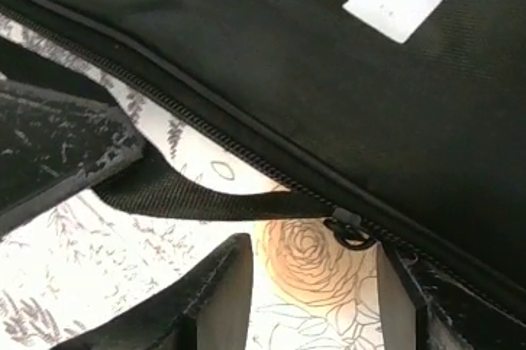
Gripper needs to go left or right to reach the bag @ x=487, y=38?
Right
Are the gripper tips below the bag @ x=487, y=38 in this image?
Yes
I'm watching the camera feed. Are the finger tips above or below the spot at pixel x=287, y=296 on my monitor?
Above
